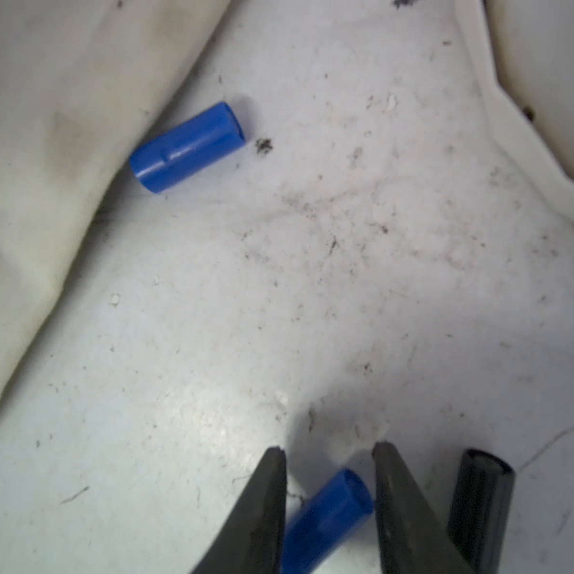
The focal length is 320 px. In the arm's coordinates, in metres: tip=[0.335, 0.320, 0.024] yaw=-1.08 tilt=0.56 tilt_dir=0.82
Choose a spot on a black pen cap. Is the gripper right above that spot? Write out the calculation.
Black pen cap: pixel (480, 502)
Where the gripper would land: (325, 453)
Offset right in the image ≈ 0.042 m
Offset up in the image ≈ -0.004 m
Image right, in the arm's axes = (cos(yaw), sin(yaw)) = (cos(-1.08), sin(-1.08)) = (0.471, -0.882)
Image up, in the arm's axes = (-sin(yaw), cos(yaw)) = (0.882, 0.471)
Move = offset right · image right + offset up · image up = 0.042 · (0.471, -0.882) + (-0.004) · (0.882, 0.471) = (0.016, -0.039) m
Target = tip + move = (0.335, 0.320) + (0.016, -0.039) = (0.351, 0.281) m
Distance to move = √(0.016² + (-0.039)²) = 0.042 m
Lined up (within 0.02 m)? 0.042 ≥ 0.02, so no
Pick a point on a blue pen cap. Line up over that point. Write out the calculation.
Blue pen cap: pixel (327, 517)
Where the gripper would land: (325, 453)
Offset right in the image ≈ 0.002 m
Offset up in the image ≈ -0.013 m
Image right, in the arm's axes = (cos(yaw), sin(yaw)) = (cos(-1.08), sin(-1.08)) = (0.471, -0.882)
Image up, in the arm's axes = (-sin(yaw), cos(yaw)) = (0.882, 0.471)
Move = offset right · image right + offset up · image up = 0.002 · (0.471, -0.882) + (-0.013) · (0.882, 0.471) = (-0.011, -0.008) m
Target = tip + move = (0.335, 0.320) + (-0.011, -0.008) = (0.324, 0.312) m
Distance to move = √((-0.011)² + (-0.008)²) = 0.014 m
Lined up to begin with (within 0.02 m)? 0.014 < 0.02, so yes
